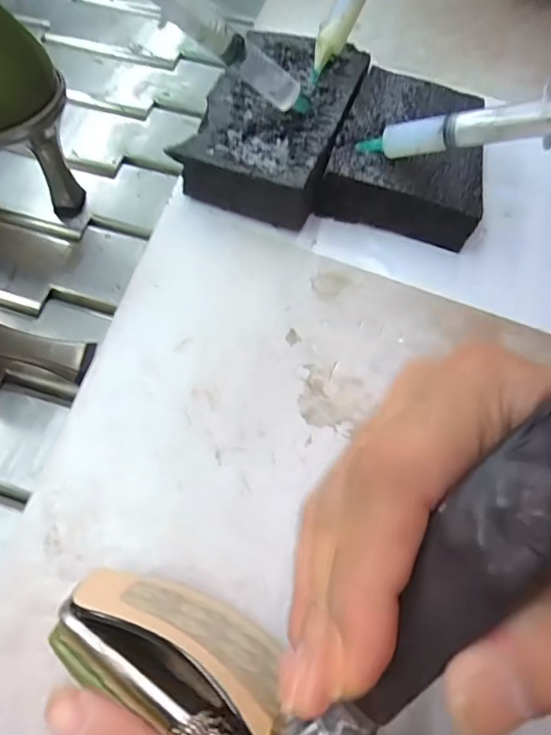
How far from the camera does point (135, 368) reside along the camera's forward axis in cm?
26.9

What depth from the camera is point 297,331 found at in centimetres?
28.7

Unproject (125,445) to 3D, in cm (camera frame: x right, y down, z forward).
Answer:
(-7.2, 3.7, 25.2)

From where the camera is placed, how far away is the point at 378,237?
1.039ft

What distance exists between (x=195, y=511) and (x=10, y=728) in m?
0.11

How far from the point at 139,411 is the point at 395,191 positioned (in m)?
0.18

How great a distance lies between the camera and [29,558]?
0.23m

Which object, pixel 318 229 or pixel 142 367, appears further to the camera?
pixel 318 229

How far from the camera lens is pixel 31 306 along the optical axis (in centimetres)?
34.7

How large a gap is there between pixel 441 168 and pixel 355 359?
11.9cm

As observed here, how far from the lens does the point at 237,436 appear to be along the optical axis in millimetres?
261

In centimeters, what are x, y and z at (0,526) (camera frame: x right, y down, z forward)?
(-15.1, 8.7, 28.8)

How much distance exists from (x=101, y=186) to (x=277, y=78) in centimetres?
16.7

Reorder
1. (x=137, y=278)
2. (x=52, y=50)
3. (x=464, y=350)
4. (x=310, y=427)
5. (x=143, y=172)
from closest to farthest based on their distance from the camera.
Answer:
(x=464, y=350) < (x=310, y=427) < (x=137, y=278) < (x=143, y=172) < (x=52, y=50)

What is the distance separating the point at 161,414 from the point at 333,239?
14.4 cm

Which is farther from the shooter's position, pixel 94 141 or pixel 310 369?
pixel 94 141

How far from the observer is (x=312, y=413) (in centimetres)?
26.8

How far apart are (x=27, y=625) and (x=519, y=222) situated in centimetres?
34.0

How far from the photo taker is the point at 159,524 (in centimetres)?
24.3

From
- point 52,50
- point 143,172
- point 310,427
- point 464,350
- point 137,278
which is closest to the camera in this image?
point 464,350

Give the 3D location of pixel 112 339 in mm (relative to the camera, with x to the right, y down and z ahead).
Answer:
(-87, -15, 278)

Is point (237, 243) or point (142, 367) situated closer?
point (142, 367)

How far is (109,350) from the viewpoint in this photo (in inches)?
10.82
